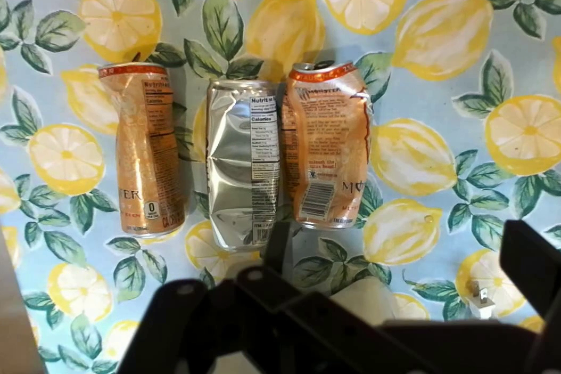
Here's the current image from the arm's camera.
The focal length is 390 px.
Tell me how far into the scene the silver can near (242, 163) sits, measured from the camera.
Answer: 346 mm
longest dimension the orange can near (148, 146)
Answer: 152 mm
